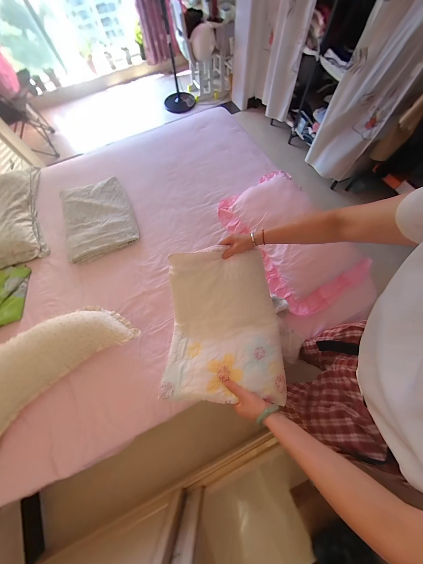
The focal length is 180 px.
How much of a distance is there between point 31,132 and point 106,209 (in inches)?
67.86

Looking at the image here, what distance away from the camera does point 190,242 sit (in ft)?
3.308

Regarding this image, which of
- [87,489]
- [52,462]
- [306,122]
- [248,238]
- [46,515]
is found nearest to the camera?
[248,238]

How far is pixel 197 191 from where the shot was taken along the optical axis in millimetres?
1113

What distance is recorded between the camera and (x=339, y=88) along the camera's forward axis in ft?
3.962

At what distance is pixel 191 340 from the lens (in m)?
0.567

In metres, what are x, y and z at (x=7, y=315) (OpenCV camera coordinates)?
(-0.996, 0.163, 0.874)

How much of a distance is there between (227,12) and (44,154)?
2.166 meters

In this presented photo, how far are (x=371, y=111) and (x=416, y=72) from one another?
0.686 feet

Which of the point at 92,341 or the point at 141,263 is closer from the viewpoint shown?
the point at 92,341

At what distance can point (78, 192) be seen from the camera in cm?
105.6

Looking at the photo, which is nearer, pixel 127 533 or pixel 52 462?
pixel 52 462

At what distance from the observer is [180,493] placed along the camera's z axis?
879 mm

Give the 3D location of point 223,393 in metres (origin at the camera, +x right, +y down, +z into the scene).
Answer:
(0.033, 0.294, 0.472)

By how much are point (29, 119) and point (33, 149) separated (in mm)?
248

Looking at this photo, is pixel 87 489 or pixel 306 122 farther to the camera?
pixel 306 122

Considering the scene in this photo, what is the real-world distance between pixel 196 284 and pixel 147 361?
0.493 metres

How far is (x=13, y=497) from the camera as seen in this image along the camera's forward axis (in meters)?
0.702

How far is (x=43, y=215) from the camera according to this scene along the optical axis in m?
1.117

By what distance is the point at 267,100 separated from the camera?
72.09 inches

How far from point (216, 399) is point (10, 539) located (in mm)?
1355

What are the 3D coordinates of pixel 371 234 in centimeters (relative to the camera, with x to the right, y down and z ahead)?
(31.5, -9.3, 35.2)

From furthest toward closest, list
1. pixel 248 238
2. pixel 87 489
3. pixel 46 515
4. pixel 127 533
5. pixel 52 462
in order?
pixel 87 489 → pixel 46 515 → pixel 127 533 → pixel 52 462 → pixel 248 238
